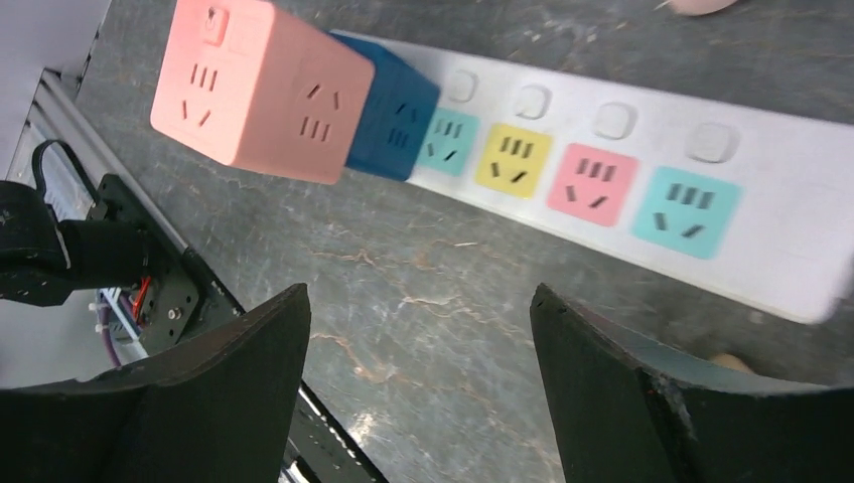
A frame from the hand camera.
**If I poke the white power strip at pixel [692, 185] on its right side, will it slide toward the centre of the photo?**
yes

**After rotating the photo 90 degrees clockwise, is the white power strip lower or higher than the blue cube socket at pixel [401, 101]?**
lower

